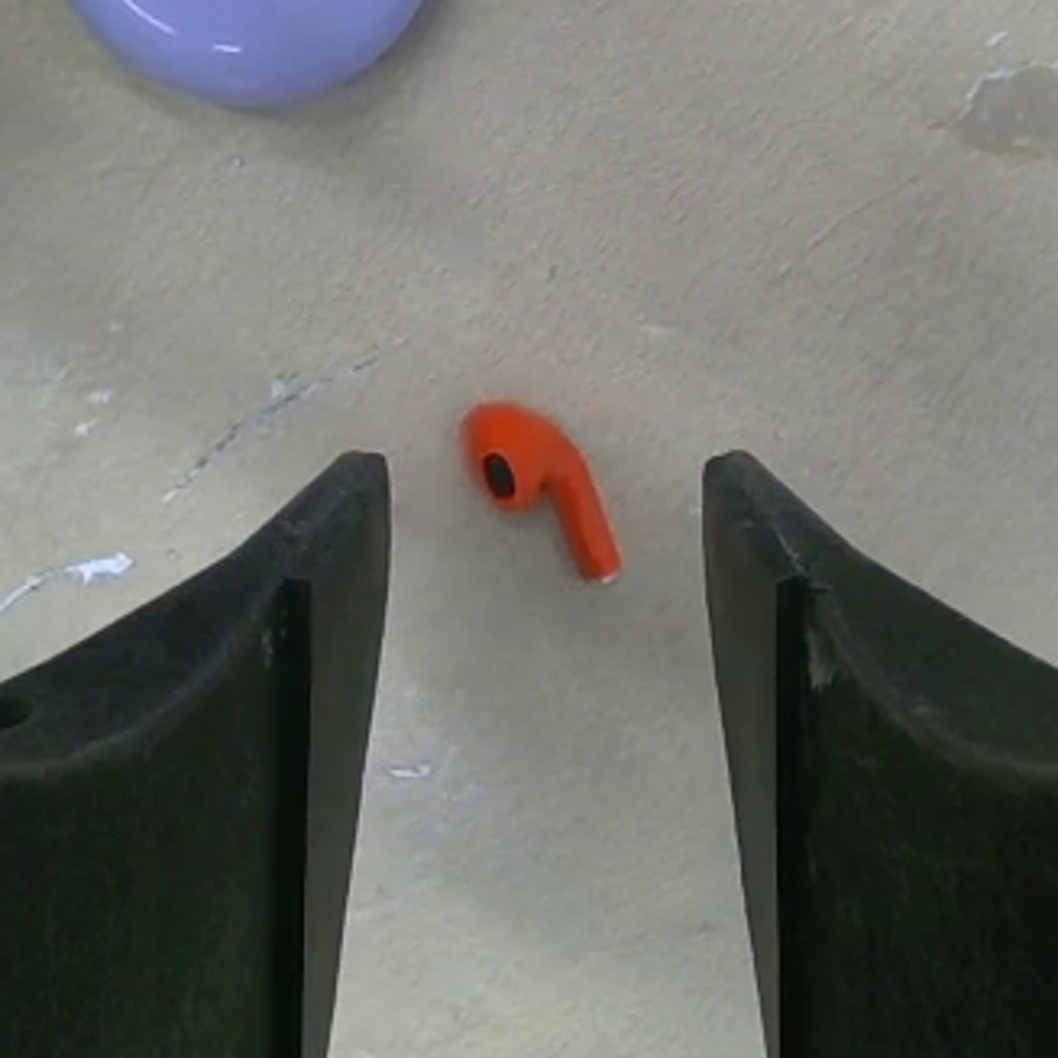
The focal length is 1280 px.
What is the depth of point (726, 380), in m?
0.186
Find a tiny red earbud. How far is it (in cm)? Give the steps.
Position in the image: (522, 457)
Opposite edges: (472, 410), (621, 559)
Apparent size = sqrt((621 - 472)**2 + (559 - 410)**2) = 211 px
Actual size ~ 3.1 cm
Depth = focal length * actual size / apparent size = 1280 * 3.1 / 211 = 18.8 cm
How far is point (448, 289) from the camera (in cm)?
18.0
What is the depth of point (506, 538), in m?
0.187
